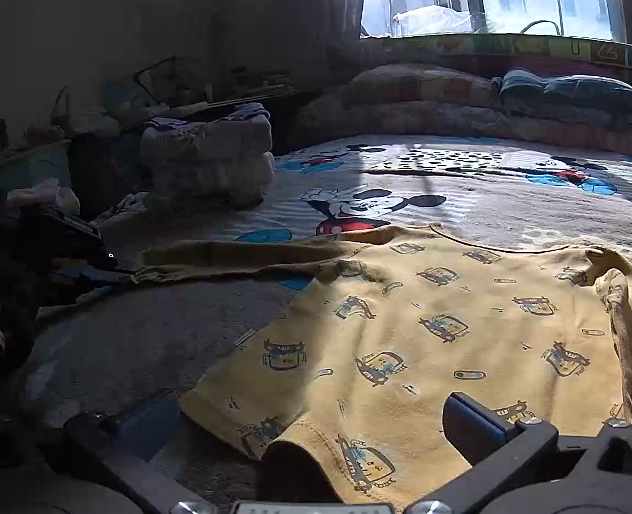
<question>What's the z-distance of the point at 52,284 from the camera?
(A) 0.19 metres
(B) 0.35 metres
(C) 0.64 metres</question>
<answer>(B) 0.35 metres</answer>
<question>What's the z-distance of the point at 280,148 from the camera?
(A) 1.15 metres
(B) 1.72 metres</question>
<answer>(B) 1.72 metres</answer>
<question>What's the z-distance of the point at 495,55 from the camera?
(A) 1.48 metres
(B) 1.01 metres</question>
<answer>(A) 1.48 metres</answer>
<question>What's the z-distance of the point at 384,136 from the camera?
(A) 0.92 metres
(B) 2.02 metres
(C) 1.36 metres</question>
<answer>(C) 1.36 metres</answer>
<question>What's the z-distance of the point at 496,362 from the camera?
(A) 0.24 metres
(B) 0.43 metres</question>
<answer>(A) 0.24 metres</answer>
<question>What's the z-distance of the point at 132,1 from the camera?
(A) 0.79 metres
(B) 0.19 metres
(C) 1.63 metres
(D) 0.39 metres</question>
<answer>(C) 1.63 metres</answer>
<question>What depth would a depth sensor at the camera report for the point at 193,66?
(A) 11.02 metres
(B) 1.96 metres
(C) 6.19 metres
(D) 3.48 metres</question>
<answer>(B) 1.96 metres</answer>
